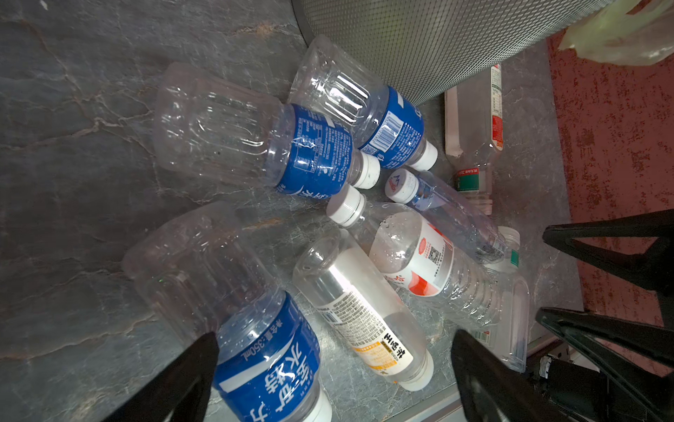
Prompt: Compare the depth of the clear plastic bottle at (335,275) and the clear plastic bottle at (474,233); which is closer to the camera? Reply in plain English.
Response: Of the two, the clear plastic bottle at (335,275) and the clear plastic bottle at (474,233), the one nearest the camera is the clear plastic bottle at (335,275).

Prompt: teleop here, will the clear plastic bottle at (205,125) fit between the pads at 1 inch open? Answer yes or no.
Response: no

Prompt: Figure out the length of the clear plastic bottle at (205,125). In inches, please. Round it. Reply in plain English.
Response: The longest side of the clear plastic bottle at (205,125) is approximately 6 inches.

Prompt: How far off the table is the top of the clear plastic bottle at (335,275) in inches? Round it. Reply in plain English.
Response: The top of the clear plastic bottle at (335,275) is 2 inches above the table.

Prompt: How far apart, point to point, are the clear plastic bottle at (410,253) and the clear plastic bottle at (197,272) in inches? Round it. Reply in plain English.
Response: The actual distance between the clear plastic bottle at (410,253) and the clear plastic bottle at (197,272) is close to 6 inches.

